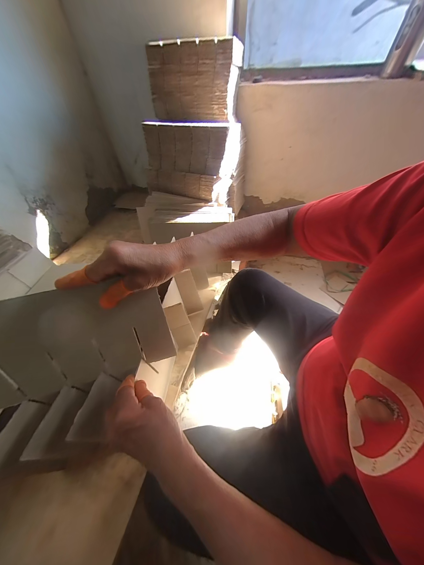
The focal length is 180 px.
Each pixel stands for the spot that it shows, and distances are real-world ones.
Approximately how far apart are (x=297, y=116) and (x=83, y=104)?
37.10 inches

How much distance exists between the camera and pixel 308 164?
82.7 cm

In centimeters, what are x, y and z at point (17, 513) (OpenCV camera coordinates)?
(-33.5, 39.8, 30.9)

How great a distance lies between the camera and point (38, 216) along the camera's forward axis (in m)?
0.697

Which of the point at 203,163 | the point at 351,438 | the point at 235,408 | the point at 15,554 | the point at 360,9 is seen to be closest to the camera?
the point at 351,438

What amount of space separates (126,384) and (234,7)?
122.9cm

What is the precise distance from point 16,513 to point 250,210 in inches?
47.48

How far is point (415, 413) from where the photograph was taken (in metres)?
0.150

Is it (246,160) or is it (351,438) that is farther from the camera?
(246,160)

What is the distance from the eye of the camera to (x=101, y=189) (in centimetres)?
93.8

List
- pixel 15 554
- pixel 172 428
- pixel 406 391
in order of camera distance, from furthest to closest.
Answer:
pixel 15 554 > pixel 172 428 > pixel 406 391

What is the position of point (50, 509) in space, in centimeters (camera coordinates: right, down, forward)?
(-28.0, 39.3, 31.2)

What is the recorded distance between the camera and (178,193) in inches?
25.98

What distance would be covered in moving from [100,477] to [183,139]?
84.2 cm

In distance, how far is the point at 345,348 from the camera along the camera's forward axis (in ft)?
0.750

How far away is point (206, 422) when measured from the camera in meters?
0.653

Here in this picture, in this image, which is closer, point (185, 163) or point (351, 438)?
point (351, 438)

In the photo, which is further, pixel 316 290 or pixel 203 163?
pixel 316 290

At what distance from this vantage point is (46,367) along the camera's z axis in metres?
0.260

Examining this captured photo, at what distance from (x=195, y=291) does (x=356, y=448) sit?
15.64 inches

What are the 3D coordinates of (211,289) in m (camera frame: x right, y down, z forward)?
(0.000, 0.023, 0.610)

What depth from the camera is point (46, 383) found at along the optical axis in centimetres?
26.9

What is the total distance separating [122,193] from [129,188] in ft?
0.165
